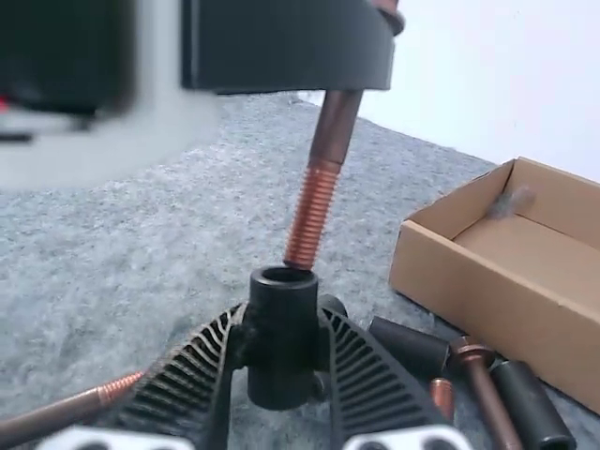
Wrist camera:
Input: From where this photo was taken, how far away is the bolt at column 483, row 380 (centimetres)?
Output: 17.6
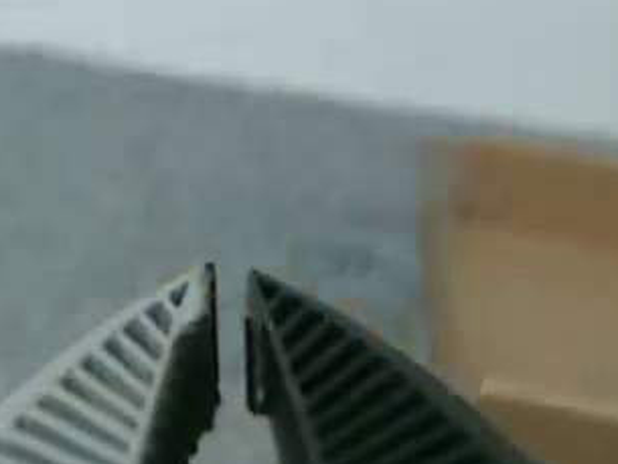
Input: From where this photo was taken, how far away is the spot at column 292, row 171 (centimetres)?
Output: 40.8
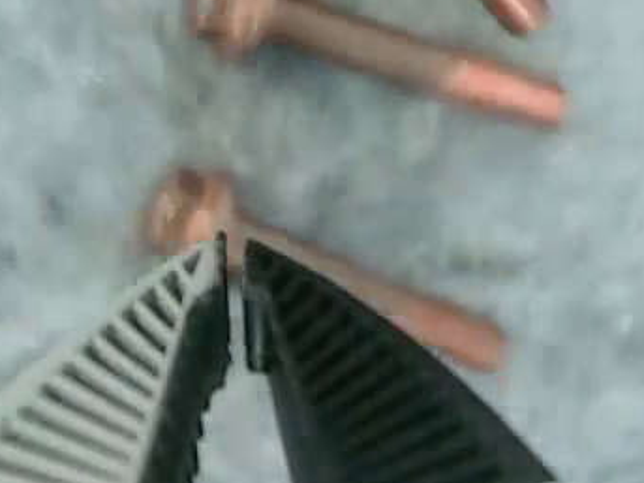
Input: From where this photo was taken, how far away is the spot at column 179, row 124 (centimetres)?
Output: 14.3
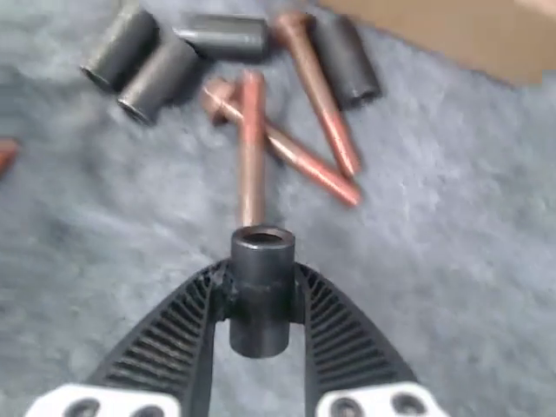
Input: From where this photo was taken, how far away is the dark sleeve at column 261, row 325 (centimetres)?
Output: 11.2
